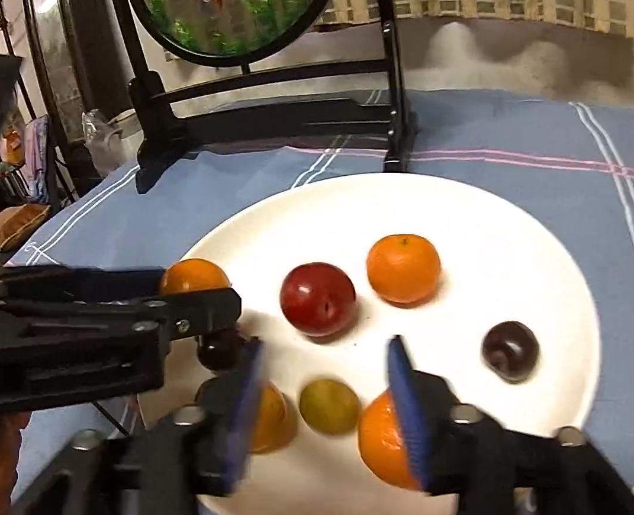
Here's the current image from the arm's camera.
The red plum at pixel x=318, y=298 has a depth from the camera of 0.19 m.
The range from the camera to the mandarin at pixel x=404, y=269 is 0.20 m.
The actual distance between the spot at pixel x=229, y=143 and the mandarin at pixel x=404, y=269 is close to 0.37 m.
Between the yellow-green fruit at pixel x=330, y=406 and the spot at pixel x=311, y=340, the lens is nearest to the yellow-green fruit at pixel x=330, y=406.
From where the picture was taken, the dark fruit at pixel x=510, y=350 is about 0.15 m away.
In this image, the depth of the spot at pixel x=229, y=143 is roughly 0.48 m.
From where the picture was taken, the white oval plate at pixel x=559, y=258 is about 0.18 m away.
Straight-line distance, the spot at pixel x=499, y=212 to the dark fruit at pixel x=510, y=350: 0.11 m.
